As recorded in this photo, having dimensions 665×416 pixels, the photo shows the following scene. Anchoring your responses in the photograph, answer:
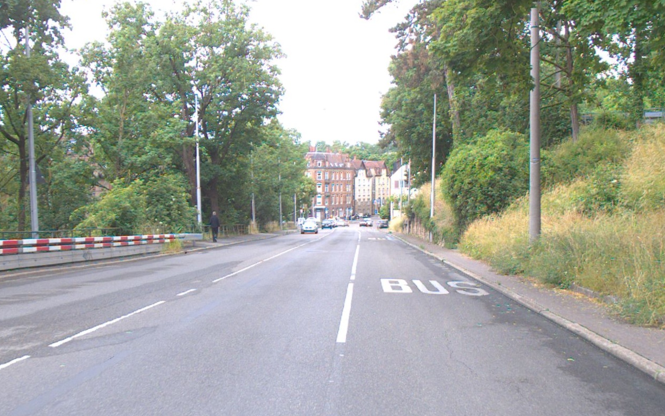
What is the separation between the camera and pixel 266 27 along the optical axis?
6543 cm

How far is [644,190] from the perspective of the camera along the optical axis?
31868 mm

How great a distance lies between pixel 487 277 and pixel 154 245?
1749 cm

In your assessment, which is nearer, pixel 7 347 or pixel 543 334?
pixel 7 347

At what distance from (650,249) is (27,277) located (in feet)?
45.3

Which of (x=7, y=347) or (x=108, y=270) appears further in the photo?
(x=108, y=270)

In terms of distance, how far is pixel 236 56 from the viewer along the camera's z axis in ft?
184

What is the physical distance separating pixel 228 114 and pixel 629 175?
34.8 meters

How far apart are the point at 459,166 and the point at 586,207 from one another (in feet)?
30.7

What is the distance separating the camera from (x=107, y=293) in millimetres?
16485

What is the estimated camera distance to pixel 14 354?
8833 millimetres

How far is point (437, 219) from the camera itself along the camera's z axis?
52.1m

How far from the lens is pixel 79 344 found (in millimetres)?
9745

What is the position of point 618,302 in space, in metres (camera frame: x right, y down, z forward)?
(4.36, 1.39, 13.43)

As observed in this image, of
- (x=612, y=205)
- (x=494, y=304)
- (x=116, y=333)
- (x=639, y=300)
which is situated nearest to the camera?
(x=116, y=333)

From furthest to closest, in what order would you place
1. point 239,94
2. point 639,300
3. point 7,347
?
point 239,94
point 639,300
point 7,347

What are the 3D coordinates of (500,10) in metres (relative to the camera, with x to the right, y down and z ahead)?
(3.63, -4.09, 18.82)

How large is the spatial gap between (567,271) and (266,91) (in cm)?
4595

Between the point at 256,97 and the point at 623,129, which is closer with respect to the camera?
the point at 623,129

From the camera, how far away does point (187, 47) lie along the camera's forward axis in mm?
55850

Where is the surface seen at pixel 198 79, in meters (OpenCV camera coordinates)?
(-9.58, -8.77, 60.51)

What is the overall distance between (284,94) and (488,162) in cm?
2539

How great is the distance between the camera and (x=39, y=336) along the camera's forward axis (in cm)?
1021
